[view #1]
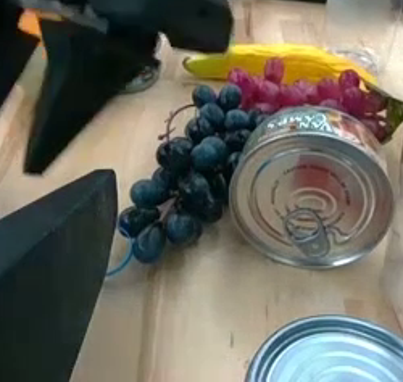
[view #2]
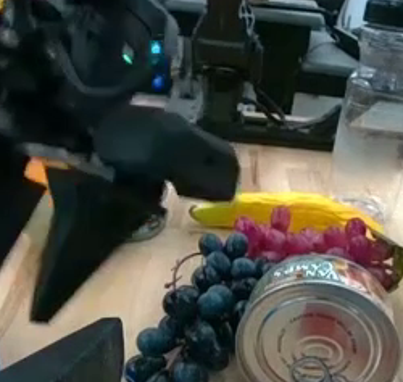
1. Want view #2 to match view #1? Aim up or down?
down
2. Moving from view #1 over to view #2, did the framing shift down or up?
up
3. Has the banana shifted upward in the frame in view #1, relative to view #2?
yes
